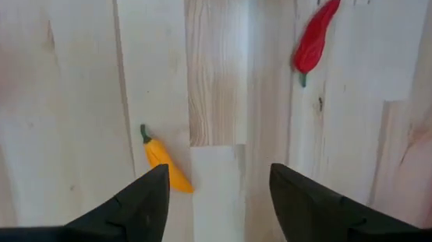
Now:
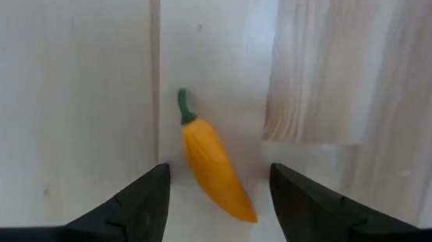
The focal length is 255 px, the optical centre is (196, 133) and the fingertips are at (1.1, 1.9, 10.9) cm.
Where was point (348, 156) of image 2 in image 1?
[239, 151]
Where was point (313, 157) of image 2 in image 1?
[220, 154]
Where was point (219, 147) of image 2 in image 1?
[164, 154]
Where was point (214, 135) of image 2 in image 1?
[162, 147]
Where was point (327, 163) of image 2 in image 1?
[229, 156]
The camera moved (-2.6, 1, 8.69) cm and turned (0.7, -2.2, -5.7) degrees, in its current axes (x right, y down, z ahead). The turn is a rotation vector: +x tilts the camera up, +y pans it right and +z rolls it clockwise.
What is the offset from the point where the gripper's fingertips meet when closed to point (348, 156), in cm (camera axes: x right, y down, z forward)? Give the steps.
Same point in image 1: (239, 151)
Lens distortion: small
Corrected for the turn = (239, 151) rotated by (-0.7, 2.2, 5.7) degrees = (247, 159)
Shift in x = 247 - 348 = -101 px
Pixels from centre = 247 - 196 = 51 px
Depth = (focal length · move right - pixels from centre · move ahead) / shift = (255 · (-2.6) - 51 · 8.69) / (-101) = (-663 - 443.19) / (-101) = -1106.19 / (-101) = 11.0 cm
Right of the camera = (x - centre x) · depth / focal length = (348 - 196) · 11.0 / 255 = 6.6 cm
Down from the camera = (y - centre y) · depth / focal length = (156 - 133) · 11.0 / 255 = 1.0 cm
Offset = (right, down, depth) - fingertips = (6.6, 1.0, 11.0) - (1.1, 1.9, 10.9) = (5.5, -0.9, 0.1) cm
Would the fingertips close on that exact spot? no
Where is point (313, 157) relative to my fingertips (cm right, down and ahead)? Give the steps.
Same point in image 1: (220, 154)
Lens distortion: small
Corrected for the turn = (220, 154) rotated by (-0.7, 2.2, 5.7) degrees = (228, 160)
Shift in x = 228 - 313 = -85 px
Pixels from centre = 228 - 196 = 32 px
Depth = (focal length · move right - pixels from centre · move ahead) / shift = (255 · (-2.6) - 32 · 8.69) / (-85) = (-663 - 278.08) / (-85) = -941.08 / (-85) = 11.1 cm
Right of the camera = (x - centre x) · depth / focal length = (313 - 196) · 11.1 / 255 = 5.1 cm
Down from the camera = (y - centre y) · depth / focal length = (157 - 133) · 11.1 / 255 = 1.0 cm
Offset = (right, down, depth) - fingertips = (5.1, 1.0, 11.1) - (1.1, 1.9, 10.9) = (4.0, -0.9, 0.2) cm
Would the fingertips close on that exact spot? maybe
